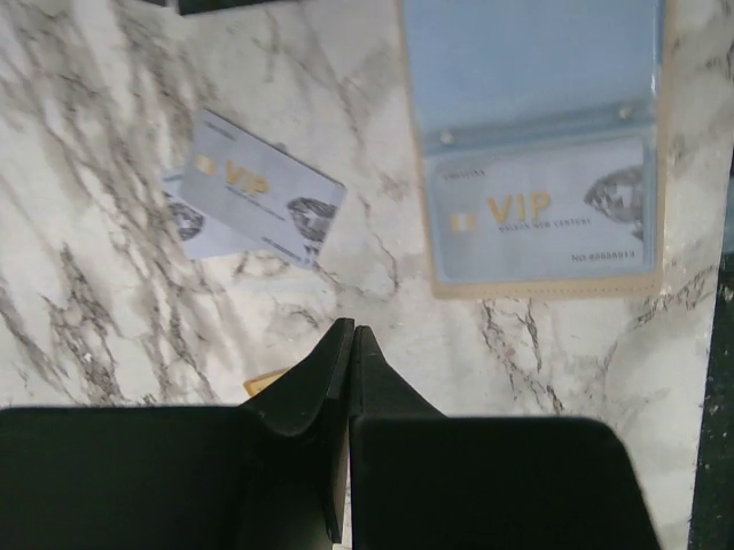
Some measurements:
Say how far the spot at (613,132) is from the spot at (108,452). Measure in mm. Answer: roughly 209 millimeters
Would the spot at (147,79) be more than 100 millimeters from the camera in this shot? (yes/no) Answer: yes
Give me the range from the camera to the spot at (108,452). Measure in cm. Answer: roughly 3.2 centimeters
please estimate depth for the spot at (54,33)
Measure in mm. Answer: roughly 246 millimeters
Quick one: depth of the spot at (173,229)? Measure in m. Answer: roughly 0.272 meters
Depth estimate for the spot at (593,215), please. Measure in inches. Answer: roughly 7.9 inches
